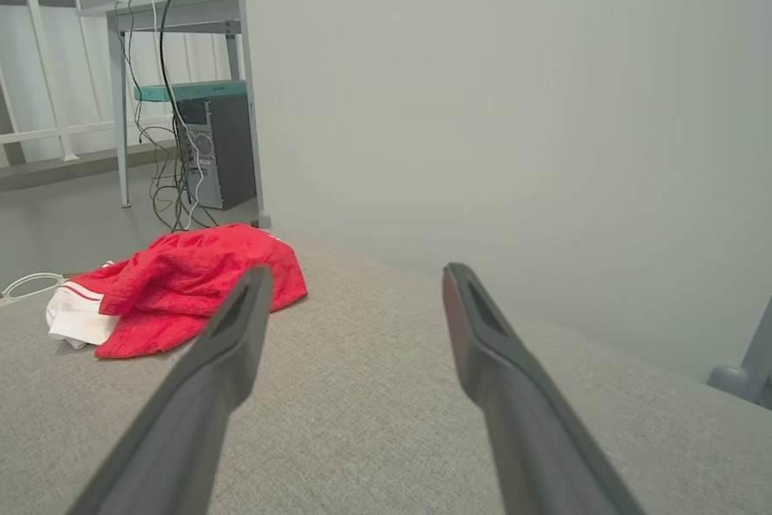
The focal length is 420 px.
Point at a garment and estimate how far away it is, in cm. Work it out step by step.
Pixel: (180, 286)
Endpoints: (104, 315), (289, 247)
Size in the image = sqrt((289 - 104)^2 + (315 - 247)^2) = 197 px
Real size: about 17.0 cm
Distance from the camera = focal length * real size / size in the image = 420 * 17.0 / 197 = 36.2 cm
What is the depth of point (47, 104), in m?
1.621
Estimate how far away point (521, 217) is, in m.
0.635
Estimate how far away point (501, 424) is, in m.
0.073
